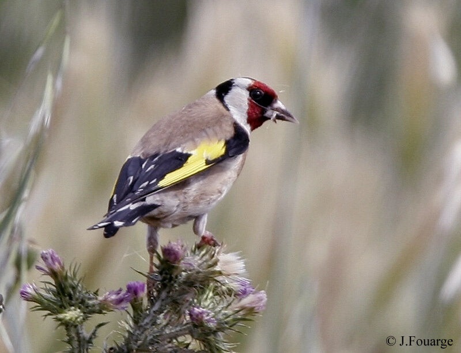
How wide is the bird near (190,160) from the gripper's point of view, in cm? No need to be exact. Looks like 4 centimeters.
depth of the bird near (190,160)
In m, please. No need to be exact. I'd estimate 0.54 meters.
